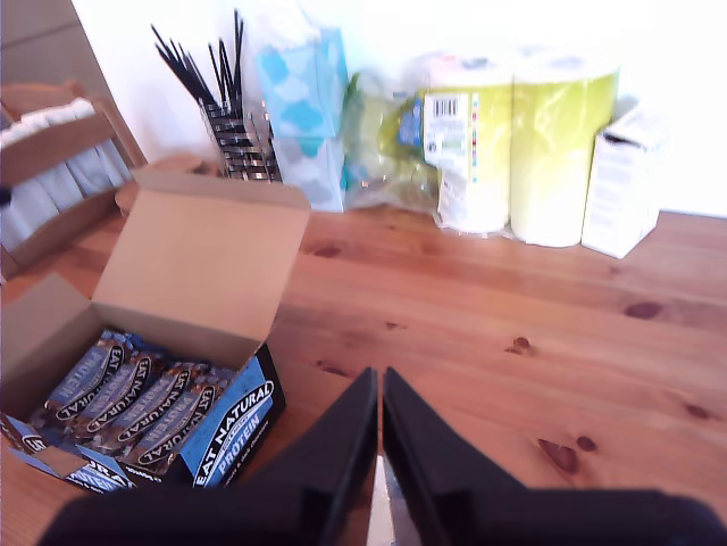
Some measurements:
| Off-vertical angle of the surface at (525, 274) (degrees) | 90 |
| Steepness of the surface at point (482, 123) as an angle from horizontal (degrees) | 82 |
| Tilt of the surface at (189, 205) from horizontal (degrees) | 33 |
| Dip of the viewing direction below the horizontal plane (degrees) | 36 |
